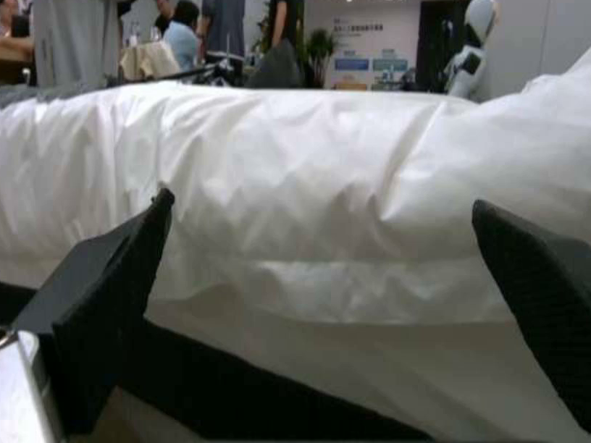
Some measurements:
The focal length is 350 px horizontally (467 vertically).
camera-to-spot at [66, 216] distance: 475 mm
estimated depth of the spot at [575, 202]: 233 mm
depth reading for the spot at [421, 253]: 278 mm
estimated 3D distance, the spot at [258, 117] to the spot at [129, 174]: 172 mm
